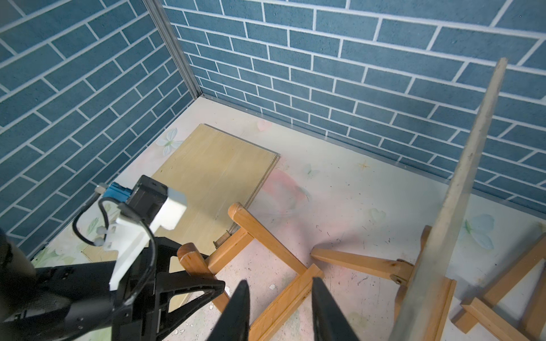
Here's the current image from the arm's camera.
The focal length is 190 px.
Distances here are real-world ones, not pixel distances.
distance between point 94,150 and point 376,205 = 796mm
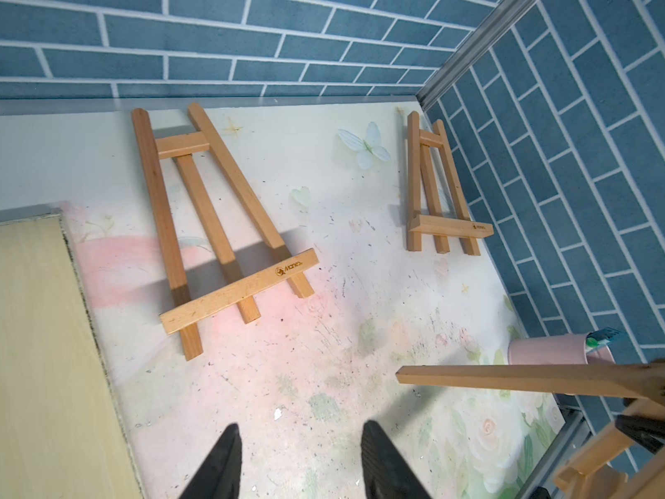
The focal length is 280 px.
distance between the smaller easel at 241,288 and point 115,80 = 295mm
